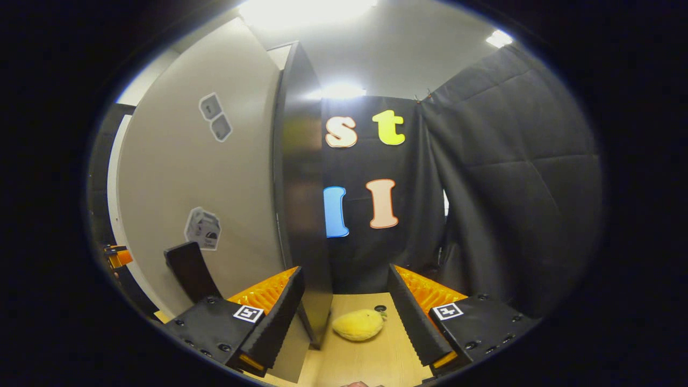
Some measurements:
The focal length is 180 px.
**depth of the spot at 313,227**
0.439 meters

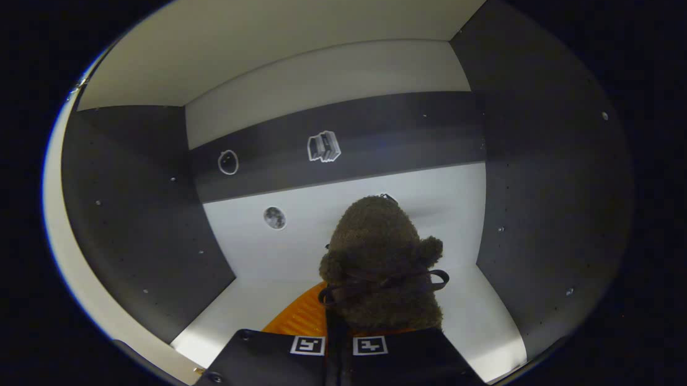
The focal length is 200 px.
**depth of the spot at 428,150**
0.245 meters

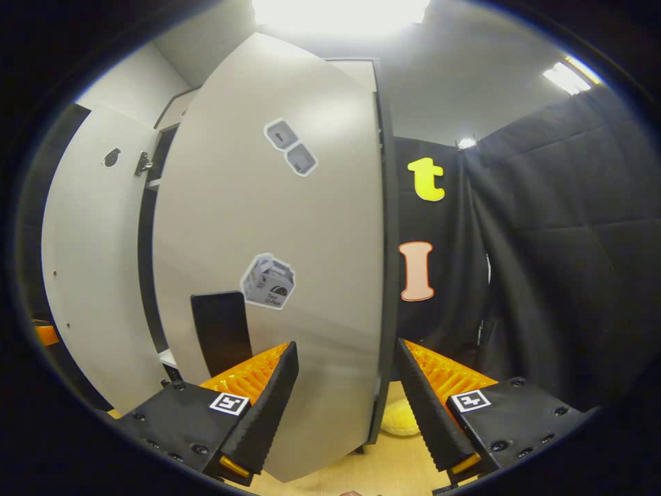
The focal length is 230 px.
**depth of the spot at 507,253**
0.671 meters

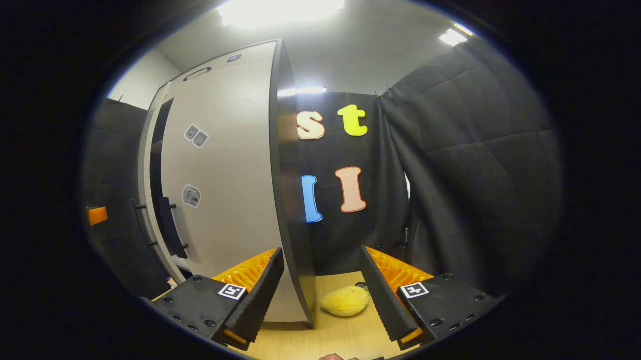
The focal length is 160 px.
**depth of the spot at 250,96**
0.245 meters

